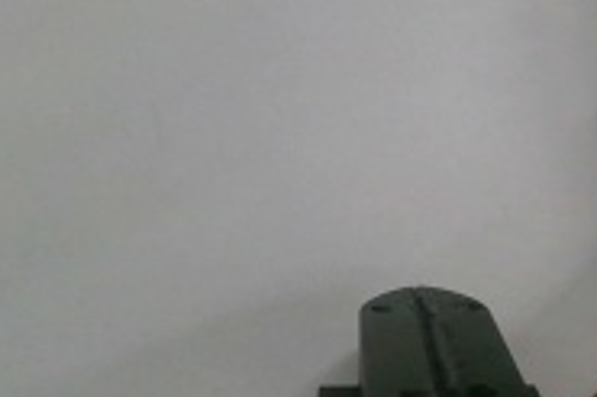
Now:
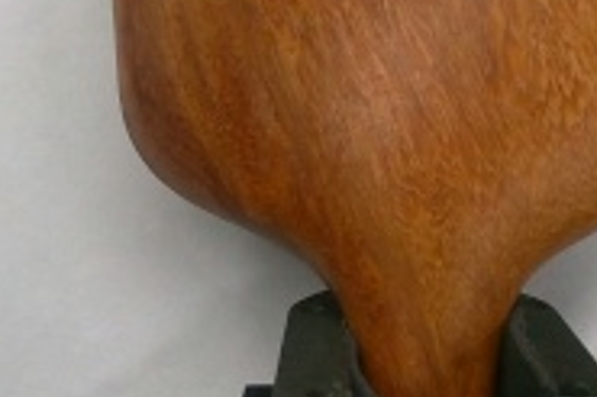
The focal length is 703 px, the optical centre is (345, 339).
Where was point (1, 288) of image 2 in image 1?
[439, 225]
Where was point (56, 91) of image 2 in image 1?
[509, 51]
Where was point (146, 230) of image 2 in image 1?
[582, 202]
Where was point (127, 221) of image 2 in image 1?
[565, 188]
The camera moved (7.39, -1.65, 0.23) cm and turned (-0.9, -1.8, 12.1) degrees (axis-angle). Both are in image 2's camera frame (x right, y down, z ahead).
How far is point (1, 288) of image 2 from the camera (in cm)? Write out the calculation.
Match in image 1: (439, 225)
Lens distortion: small
Without the rotation = (439, 225) rotated by (0.9, 1.8, -12.1) degrees = (434, 194)
Disparity in x = 434 - 1 = 433 px
Pixels from centre = 434 - 345 = 89 px
Depth = (focal length · move right - pixels from centre · move ahead) / disparity = (703 · 7.39 - 89 · 0.23) / 433 = (5195.17 - 20.47) / 433 = 5174.7 / 433 = 12.0 cm
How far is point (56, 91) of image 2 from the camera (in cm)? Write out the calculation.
Match in image 1: (509, 51)
Lens distortion: small
Without the rotation = (509, 51) rotated by (0.9, 1.8, -12.1) degrees = (467, 5)
Disparity in x = 467 - 56 = 411 px
Pixels from centre = 467 - 345 = 122 px
Depth = (focal length · move right - pixels from centre · move ahead) / disparity = (703 · 7.39 - 122 · 0.23) / 411 = (5195.17 - 28.06) / 411 = 5167.11 / 411 = 12.6 cm
